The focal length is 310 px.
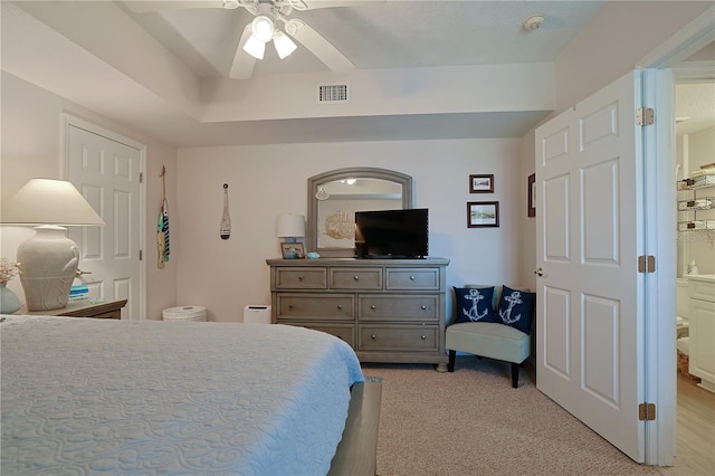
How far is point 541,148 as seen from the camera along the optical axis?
244 centimetres

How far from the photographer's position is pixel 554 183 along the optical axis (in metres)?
2.28

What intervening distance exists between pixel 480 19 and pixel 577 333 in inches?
88.0

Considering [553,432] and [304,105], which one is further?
[304,105]

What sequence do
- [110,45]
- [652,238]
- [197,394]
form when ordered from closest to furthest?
[197,394], [652,238], [110,45]

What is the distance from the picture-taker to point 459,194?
133 inches

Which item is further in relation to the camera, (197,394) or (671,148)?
(671,148)

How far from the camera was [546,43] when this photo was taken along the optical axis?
96.1 inches

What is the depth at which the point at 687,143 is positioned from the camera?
349 cm

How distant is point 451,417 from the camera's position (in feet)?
6.98

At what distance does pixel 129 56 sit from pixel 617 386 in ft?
12.1

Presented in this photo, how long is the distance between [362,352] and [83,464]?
2.55m

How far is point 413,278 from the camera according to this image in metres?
2.89

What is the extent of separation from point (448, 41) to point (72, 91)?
283cm

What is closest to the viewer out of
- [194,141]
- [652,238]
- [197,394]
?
[197,394]

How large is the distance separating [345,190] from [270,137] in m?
0.97

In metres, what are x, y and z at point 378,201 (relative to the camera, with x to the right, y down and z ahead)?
(0.23, -0.40, 3.43)

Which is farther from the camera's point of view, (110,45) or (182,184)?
(182,184)

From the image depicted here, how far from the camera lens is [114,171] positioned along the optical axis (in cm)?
284

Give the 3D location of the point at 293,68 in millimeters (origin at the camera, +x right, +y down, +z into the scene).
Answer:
(-577, -1521, 2799)

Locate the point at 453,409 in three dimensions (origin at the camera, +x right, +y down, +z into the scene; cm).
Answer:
(68, 123, 223)

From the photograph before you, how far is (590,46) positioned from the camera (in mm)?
2201

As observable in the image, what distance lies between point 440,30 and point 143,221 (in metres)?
3.22
